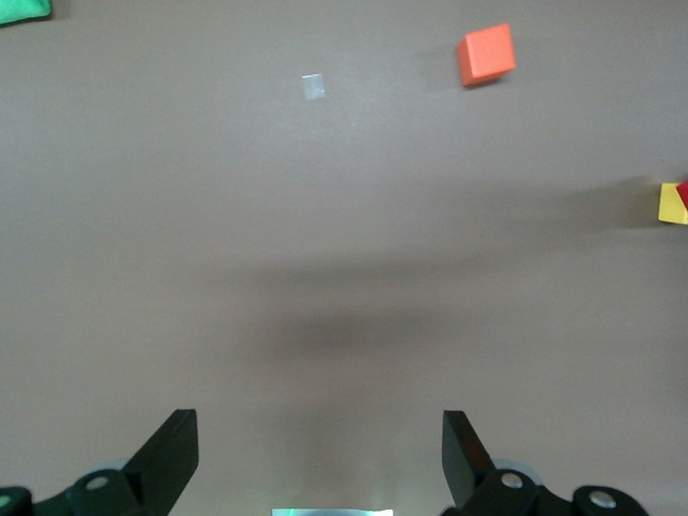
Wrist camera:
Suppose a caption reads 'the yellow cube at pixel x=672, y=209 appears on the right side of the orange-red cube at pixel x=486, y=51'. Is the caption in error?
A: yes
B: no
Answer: B
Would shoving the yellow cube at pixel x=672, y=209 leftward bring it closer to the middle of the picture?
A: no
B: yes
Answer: B
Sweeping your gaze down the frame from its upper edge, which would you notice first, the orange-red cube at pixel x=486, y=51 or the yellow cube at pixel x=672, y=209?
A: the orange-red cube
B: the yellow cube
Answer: A
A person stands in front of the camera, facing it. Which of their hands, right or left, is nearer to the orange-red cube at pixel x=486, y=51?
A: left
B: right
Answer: A
